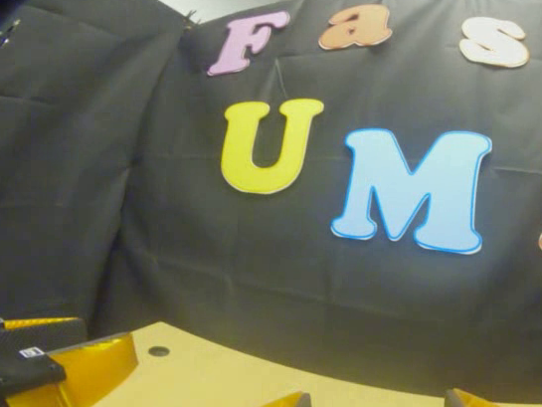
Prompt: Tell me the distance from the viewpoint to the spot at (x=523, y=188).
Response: 492 mm

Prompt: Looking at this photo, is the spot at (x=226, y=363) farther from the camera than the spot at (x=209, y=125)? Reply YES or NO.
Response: NO

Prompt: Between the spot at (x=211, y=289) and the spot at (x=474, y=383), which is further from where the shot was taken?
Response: The spot at (x=211, y=289)

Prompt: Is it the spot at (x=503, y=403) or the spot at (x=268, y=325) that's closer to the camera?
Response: The spot at (x=503, y=403)

